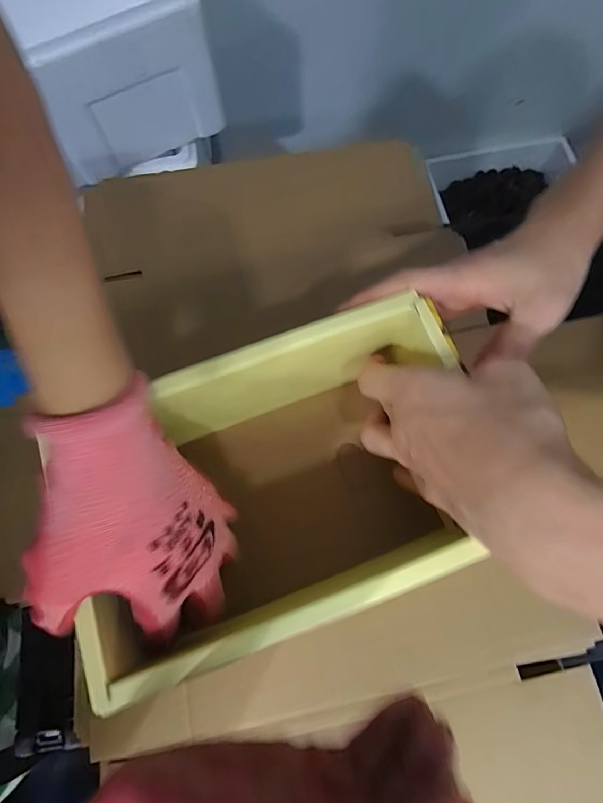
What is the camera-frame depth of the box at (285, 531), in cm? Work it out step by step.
Edge pixels: (90, 707), (478, 546)
True size parallel to the image plane ≈ 26.9 cm
Size in the image = sqrt((478 - 90)^2 + (707 - 546)^2) = 420 px
Focal length ≈ 420 px
Depth = focal length * true size / size in the image = 420 * 26.9 / 420 = 26.9 cm
